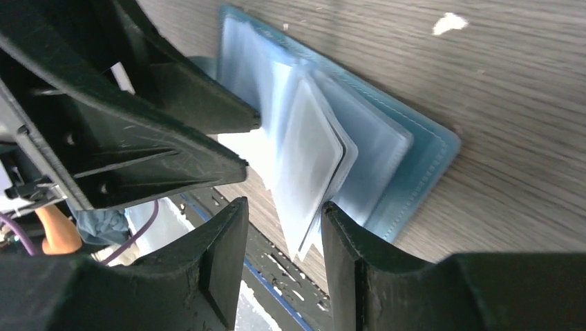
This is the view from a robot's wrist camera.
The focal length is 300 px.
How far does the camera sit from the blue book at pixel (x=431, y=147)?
11.9 cm
